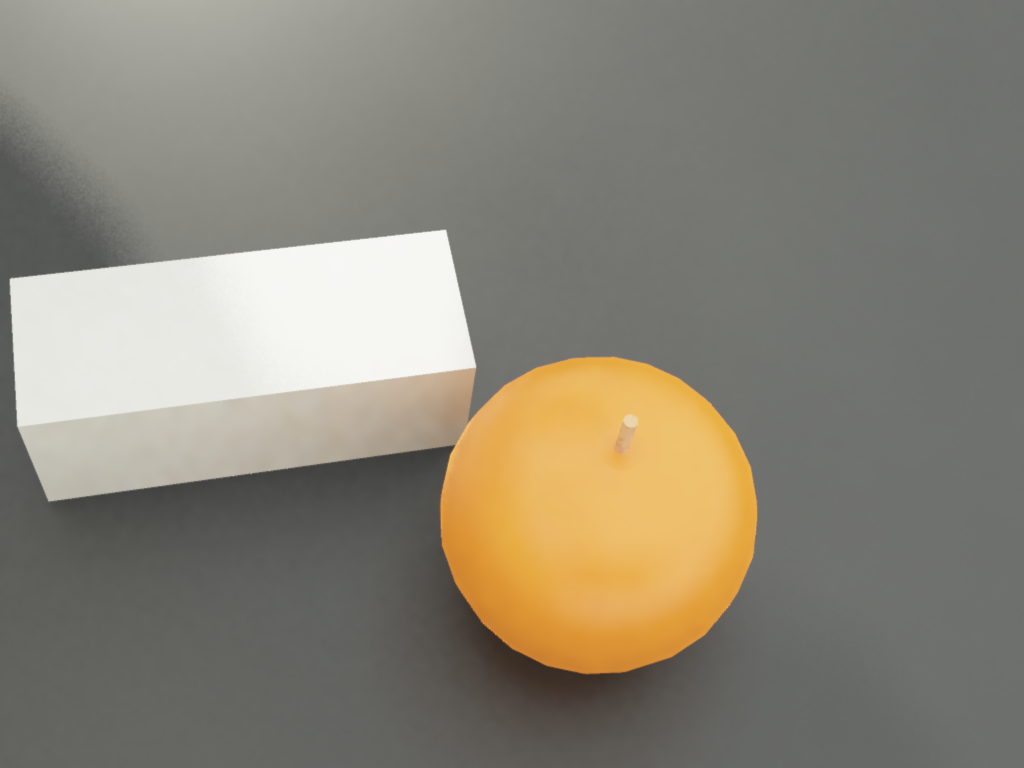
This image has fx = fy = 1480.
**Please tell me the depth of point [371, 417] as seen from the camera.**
Around 11.7 inches.

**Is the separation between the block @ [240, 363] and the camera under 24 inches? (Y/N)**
Y.

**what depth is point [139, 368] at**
Around 11.1 inches.

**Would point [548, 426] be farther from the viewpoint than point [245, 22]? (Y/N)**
N.

